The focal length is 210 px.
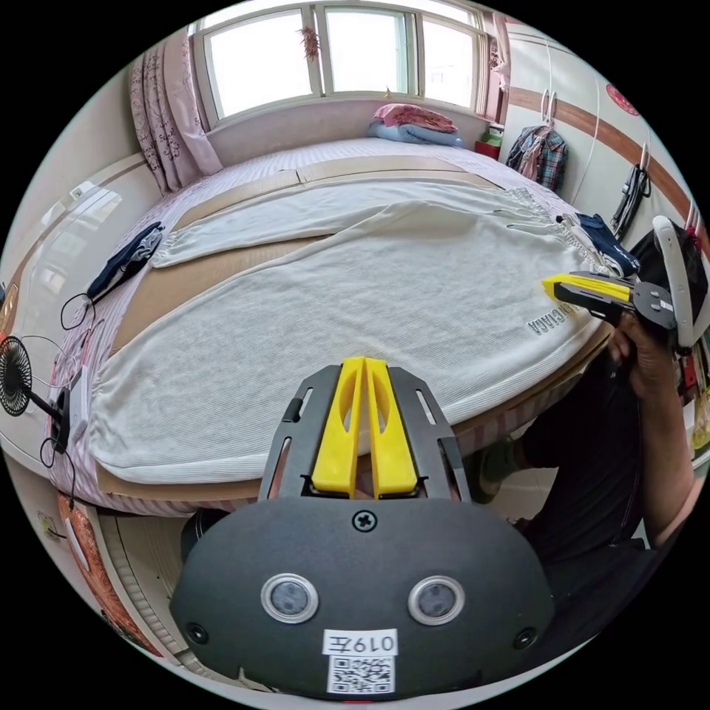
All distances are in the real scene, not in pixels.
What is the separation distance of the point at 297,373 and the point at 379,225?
14.78 inches

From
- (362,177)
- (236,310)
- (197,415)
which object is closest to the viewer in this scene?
(197,415)

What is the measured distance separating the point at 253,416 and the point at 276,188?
958mm

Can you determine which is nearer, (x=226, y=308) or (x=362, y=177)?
(x=226, y=308)

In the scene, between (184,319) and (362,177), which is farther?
(362,177)

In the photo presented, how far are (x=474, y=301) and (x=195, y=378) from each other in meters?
0.50

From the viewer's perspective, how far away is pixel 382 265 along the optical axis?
0.37 m

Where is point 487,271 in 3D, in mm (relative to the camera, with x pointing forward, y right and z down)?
(361, 270, -187)

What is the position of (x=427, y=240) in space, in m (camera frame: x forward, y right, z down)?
(0.386, 0.149, -0.255)

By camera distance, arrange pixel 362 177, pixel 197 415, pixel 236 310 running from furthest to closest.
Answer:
pixel 362 177
pixel 236 310
pixel 197 415

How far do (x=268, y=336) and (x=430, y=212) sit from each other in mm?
445

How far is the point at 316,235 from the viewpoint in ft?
1.47

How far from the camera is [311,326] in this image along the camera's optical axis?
31.5cm

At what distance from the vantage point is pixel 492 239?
15.64 inches

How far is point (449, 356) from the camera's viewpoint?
28.7 centimetres

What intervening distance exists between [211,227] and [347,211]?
1.744ft

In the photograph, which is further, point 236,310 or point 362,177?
point 362,177

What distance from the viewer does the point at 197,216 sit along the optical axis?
2.238ft

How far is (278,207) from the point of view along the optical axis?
1.850 feet

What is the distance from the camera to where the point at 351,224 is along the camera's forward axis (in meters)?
0.44

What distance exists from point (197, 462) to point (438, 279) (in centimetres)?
49.2

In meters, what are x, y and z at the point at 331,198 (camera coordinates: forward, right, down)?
(0.554, -0.083, -0.528)

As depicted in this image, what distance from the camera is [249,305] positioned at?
13.40 inches
